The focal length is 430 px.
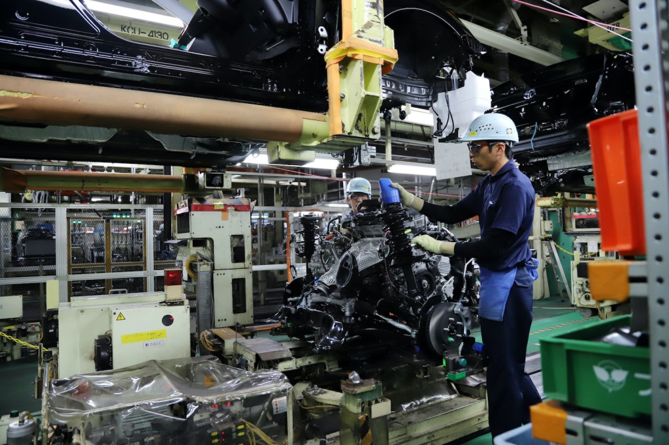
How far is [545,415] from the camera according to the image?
3.72ft

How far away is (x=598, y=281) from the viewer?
1.03m

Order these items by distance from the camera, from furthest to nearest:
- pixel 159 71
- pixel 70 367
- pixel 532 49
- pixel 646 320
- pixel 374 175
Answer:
pixel 374 175 > pixel 532 49 > pixel 70 367 > pixel 159 71 > pixel 646 320

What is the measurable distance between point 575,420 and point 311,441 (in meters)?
1.74

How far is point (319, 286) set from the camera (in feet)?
13.1

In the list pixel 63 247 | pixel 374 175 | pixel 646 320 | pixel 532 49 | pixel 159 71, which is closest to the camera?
pixel 646 320

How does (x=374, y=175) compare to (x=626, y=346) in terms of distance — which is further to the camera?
(x=374, y=175)

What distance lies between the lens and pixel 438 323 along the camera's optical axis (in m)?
3.23

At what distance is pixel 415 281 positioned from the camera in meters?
3.50

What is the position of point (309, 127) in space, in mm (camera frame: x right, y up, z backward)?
(-155, 586, -2666)

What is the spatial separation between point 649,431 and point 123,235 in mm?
9415

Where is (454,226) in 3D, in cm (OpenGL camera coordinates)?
(262, -9, -945)

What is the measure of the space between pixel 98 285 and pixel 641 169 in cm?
1091

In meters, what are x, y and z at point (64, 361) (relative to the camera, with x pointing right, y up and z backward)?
(-1.99, -1.02, -3.19)

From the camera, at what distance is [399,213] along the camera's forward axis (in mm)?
3355

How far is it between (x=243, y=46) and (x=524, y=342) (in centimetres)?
271

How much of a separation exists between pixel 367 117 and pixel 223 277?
3464 millimetres

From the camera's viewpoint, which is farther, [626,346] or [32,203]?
[32,203]

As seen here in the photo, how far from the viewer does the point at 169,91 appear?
272 centimetres

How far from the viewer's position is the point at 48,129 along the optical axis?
2.86 meters

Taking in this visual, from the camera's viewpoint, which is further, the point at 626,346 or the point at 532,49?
the point at 532,49

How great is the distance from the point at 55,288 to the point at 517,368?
3619 mm

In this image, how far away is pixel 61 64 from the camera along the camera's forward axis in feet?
7.64
